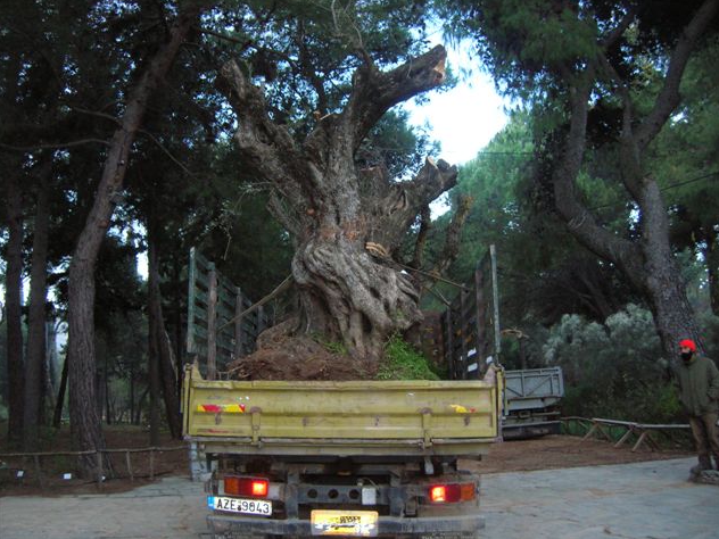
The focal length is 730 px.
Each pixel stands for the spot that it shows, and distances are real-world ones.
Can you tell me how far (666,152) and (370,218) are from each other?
13.7 meters

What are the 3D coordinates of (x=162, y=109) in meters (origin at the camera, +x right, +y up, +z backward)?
(-4.09, 3.31, -15.15)

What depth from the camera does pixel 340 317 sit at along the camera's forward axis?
24.8 ft

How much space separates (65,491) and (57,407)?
22.2 metres

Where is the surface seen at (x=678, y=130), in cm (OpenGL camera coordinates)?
(843, 368, -1930)

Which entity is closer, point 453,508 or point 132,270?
point 453,508

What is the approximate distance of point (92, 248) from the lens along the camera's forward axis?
12.6 meters

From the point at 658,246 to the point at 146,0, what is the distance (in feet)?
34.6

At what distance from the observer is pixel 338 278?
7.58 m

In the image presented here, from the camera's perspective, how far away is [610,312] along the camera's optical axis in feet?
93.9

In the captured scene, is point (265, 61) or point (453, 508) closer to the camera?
point (453, 508)

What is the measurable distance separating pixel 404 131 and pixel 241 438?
1612 cm

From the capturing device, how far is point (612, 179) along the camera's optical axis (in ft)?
71.8

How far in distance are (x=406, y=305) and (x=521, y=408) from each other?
522 inches

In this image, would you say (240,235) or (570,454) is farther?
(240,235)

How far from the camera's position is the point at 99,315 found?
81.2 ft

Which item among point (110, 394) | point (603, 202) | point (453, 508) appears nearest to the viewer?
point (453, 508)

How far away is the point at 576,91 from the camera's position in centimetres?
1470

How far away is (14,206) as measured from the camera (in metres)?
18.3

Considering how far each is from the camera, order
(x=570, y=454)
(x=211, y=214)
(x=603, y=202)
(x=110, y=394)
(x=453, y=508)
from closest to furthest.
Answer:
(x=453, y=508), (x=570, y=454), (x=211, y=214), (x=603, y=202), (x=110, y=394)

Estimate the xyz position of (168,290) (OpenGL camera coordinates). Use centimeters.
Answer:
(-683, -75, -2620)

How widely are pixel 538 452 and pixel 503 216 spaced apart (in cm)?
1458

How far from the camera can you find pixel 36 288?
17.5 meters
